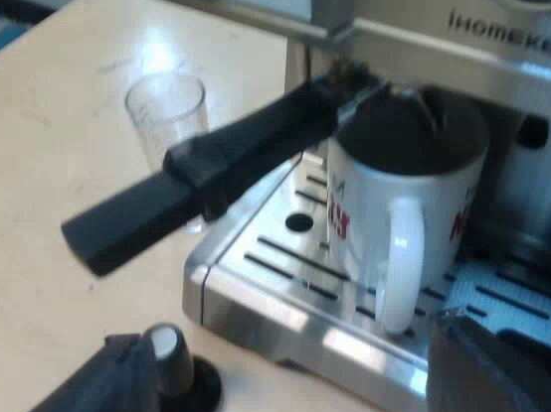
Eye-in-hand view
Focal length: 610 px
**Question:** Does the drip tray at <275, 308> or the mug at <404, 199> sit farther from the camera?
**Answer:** The drip tray, it's more distant.

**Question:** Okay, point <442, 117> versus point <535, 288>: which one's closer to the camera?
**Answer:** Pretty sure it's point <442, 117>.

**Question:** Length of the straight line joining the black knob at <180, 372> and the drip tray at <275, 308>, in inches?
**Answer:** The distance is about 2.6 inches.

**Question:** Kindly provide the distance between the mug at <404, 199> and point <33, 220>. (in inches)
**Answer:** Straight line: 12.7 inches.

